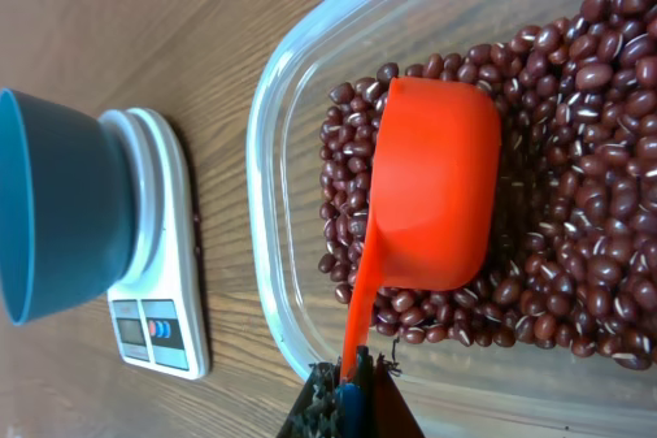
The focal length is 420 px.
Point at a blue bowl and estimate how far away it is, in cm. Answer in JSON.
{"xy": [61, 182], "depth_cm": 25.5}
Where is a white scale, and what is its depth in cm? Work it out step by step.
Pixel: (153, 296)
Opposite edges: (136, 108), (162, 372)
Size in pixels = sqrt((162 - 136)**2 + (372 - 108)**2) = 265 px
Actual size ~ 21.3 cm
Depth = focal length * actual size / size in pixels = 420 * 21.3 / 265 = 33.8 cm
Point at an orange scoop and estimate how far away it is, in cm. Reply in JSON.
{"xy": [439, 137], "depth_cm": 10.3}
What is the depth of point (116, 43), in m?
0.43
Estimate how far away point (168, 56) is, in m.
0.35
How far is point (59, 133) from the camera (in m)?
0.27
